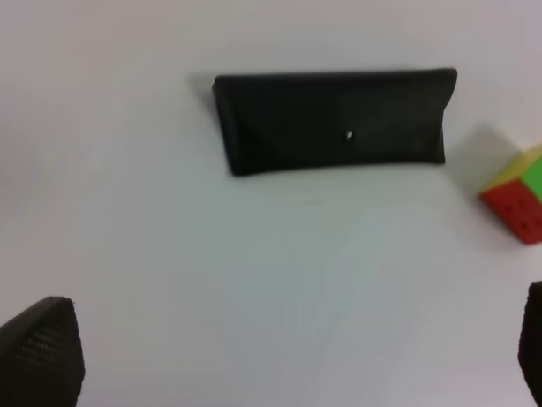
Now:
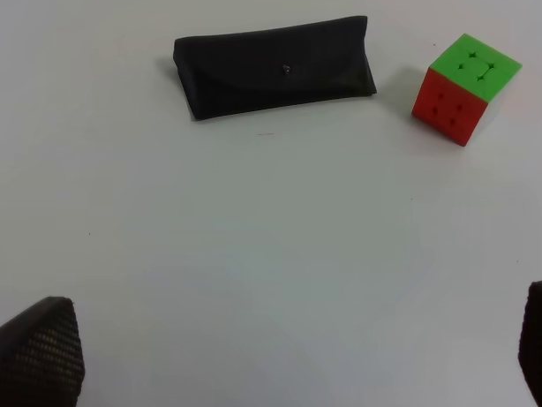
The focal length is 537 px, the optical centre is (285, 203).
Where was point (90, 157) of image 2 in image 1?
[108, 216]
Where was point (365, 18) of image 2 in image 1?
[454, 72]
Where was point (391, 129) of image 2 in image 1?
[453, 213]
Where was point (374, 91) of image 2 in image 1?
[443, 161]
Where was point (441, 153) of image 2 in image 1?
[502, 253]
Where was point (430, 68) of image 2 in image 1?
[519, 178]
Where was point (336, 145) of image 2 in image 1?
[389, 229]
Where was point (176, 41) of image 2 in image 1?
[218, 77]
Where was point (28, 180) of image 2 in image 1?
[35, 241]
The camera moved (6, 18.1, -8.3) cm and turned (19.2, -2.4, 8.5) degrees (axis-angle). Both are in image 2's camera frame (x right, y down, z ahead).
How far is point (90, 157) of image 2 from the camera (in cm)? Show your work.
Same point in image 1: (108, 216)
Lens distortion: small
Corrected for the turn = (108, 216) rotated by (-19.2, 2.4, -8.5) degrees = (138, 430)
Parallax in y = 430 − 157 = 273 px
Pixels from centre = 430 − 203 = 227 px
Depth = (focal length × move down − pixels from centre × move ahead) ÷ parallax = (537 × 18.1 − 227 × (-8.3)) ÷ 273 = (9719.7 − (-1884.1)) ÷ 273 = 11603.8 ÷ 273 = 42.5 cm
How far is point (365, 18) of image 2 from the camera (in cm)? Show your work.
Same point in image 1: (454, 72)
Lens distortion: small
Corrected for the turn = (454, 72) rotated by (-19.2, 2.4, -8.5) degrees = (466, 229)
Parallax in y = 229 − 18 = 211 px
Pixels from centre = 229 − 203 = 26 px
Depth = (focal length × move down − pixels from centre × move ahead) ÷ parallax = (537 × 18.1 − 26 × (-8.3)) ÷ 211 = (9719.7 − (-215.8)) ÷ 211 = 9935.5 ÷ 211 = 47.1 cm
